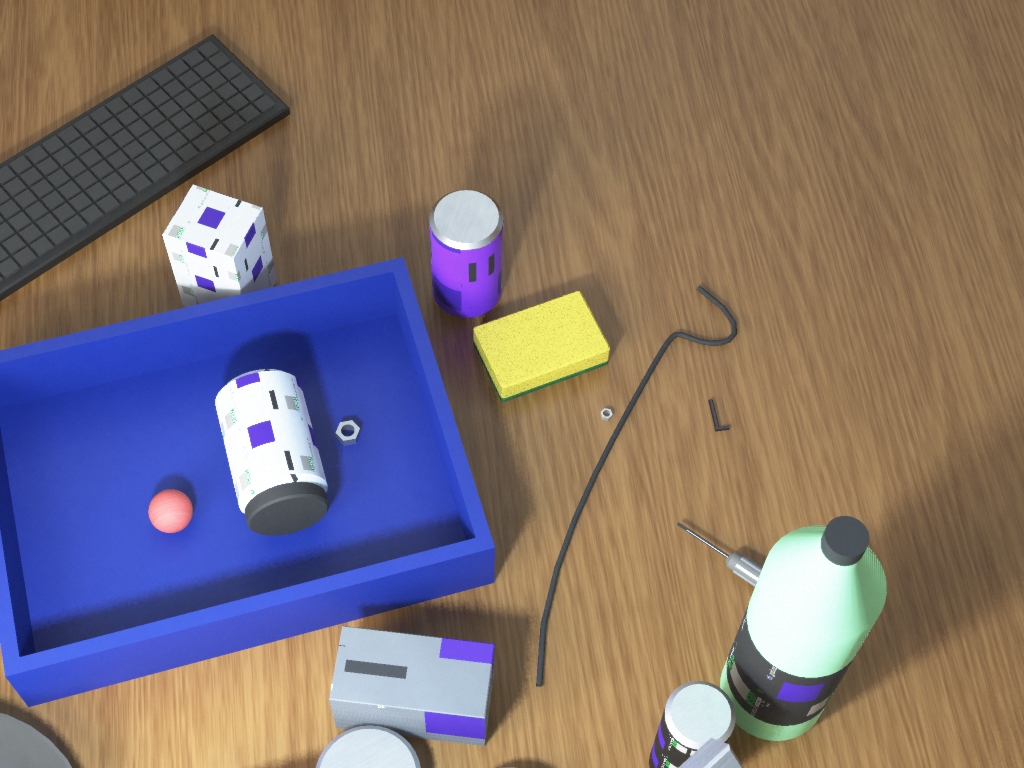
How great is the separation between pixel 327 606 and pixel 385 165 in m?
0.492

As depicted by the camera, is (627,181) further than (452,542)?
Yes

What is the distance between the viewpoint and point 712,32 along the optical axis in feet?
5.569

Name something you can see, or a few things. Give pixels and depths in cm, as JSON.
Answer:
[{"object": "bottle", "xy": [803, 627], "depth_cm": 111.4}, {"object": "ball", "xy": [170, 511], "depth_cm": 136.7}]

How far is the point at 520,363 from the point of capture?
1457mm

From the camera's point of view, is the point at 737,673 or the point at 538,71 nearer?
the point at 737,673

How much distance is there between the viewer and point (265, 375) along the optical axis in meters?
1.388

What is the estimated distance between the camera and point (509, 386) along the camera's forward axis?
56.98 inches

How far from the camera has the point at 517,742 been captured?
1.312 metres

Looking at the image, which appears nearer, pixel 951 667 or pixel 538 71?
pixel 951 667

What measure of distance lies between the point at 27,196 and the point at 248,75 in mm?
256

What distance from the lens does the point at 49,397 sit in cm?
146.0

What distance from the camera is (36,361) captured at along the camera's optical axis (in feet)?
4.619

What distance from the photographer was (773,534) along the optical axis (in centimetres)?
140.9

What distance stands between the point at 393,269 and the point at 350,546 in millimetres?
254

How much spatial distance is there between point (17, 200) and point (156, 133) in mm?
152

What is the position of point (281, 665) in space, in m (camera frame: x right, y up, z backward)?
(-0.193, -0.236, -1.341)

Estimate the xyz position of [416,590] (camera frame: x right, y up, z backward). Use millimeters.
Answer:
(-80, -174, -1345)
